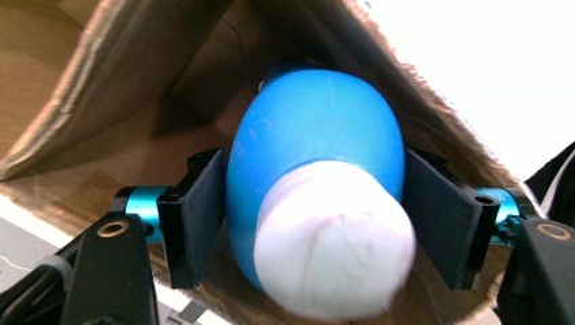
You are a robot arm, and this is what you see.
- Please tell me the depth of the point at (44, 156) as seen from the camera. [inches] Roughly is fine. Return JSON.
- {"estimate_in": 3}
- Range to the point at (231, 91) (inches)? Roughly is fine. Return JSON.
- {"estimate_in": 9}
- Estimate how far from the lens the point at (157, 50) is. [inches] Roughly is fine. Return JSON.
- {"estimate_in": 5}
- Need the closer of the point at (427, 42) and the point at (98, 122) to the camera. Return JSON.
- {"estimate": "point at (98, 122)"}
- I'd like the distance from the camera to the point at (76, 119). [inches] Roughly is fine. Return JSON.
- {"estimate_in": 3}
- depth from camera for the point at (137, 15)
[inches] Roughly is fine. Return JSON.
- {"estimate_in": 3}
